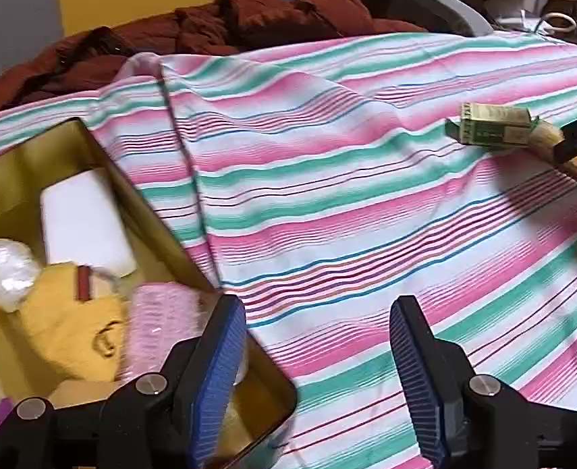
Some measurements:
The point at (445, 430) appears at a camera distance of seven centimetres.
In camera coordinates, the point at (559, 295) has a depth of twenty-four centimetres.
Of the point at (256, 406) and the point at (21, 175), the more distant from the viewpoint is the point at (21, 175).
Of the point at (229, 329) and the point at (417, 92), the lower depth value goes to the point at (229, 329).
